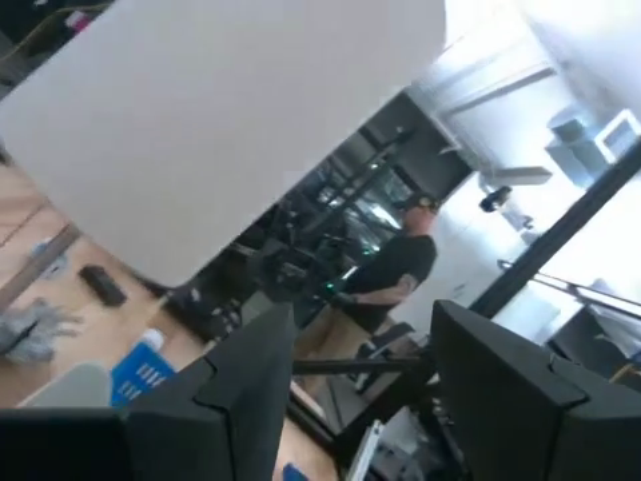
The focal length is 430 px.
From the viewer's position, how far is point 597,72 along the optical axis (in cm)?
274.8

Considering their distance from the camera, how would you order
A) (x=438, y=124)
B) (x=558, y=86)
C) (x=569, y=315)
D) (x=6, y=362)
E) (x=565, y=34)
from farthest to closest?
(x=438, y=124) → (x=569, y=315) → (x=558, y=86) → (x=565, y=34) → (x=6, y=362)

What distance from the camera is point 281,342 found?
85mm

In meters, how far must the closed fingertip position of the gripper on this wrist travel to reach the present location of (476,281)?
4.854

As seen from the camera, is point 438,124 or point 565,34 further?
point 438,124

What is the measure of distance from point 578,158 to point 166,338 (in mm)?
3369

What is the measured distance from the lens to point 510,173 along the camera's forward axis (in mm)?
4468

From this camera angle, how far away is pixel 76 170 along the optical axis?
0.223 metres

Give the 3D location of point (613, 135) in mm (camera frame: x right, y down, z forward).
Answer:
(2021, -723, 2921)

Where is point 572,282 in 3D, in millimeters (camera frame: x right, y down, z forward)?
(2300, 384, 3879)

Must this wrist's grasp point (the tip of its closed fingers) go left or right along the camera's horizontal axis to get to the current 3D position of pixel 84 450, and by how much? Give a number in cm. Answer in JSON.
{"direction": "left", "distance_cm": 3.2}

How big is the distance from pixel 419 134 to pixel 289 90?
4.846 meters

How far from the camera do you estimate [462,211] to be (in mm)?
4752

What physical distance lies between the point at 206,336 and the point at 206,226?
52.7cm

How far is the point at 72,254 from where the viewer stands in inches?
24.02

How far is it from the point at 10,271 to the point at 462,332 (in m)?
0.528

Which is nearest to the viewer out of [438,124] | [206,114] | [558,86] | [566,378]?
[566,378]

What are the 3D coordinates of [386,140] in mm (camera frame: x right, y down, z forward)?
(744, -1115, 4854)

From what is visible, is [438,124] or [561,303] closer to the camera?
[561,303]

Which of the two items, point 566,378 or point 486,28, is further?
point 486,28

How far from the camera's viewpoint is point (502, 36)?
10.291 feet

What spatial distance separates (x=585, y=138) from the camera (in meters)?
2.987

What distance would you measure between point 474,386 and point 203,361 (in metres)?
0.050

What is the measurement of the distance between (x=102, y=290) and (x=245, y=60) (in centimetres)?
45.4

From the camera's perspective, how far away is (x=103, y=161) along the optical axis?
0.740 ft

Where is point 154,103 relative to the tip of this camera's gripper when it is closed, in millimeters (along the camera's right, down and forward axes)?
(-100, -93, 122)

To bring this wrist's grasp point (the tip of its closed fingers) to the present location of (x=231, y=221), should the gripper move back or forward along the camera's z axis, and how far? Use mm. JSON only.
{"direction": "forward", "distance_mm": 161}
